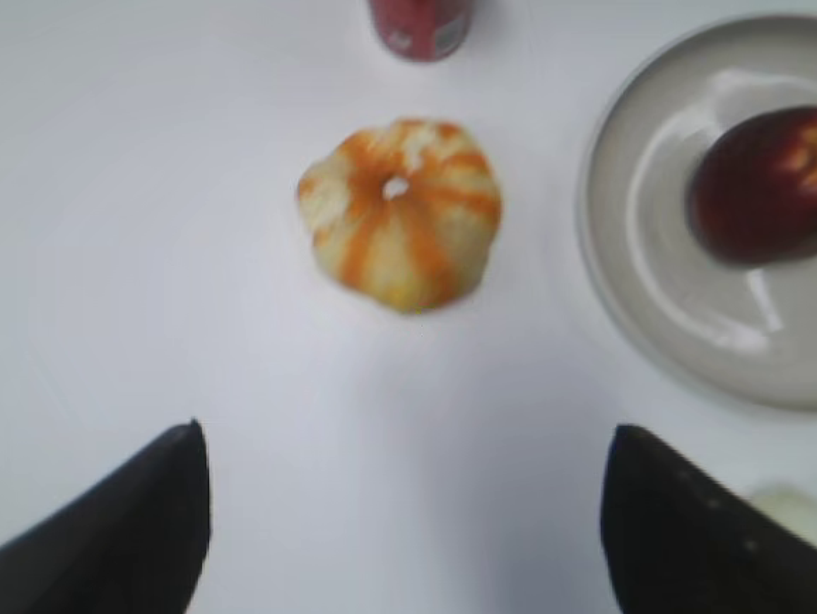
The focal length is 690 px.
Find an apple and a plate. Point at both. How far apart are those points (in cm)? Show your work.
Apple: at (765, 193), depth ≈ 30.6 cm
Plate: at (755, 331), depth ≈ 35.7 cm
Difference across the image ≈ 6.7 cm
Depth difference = 35.7 - 30.6 = 5.1 cm
Distance = √(difference across the image² + depth difference²) = √(6.7² + 5.1²) = 8.4 cm
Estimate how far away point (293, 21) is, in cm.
37.9
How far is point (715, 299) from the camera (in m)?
0.361
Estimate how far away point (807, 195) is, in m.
0.295
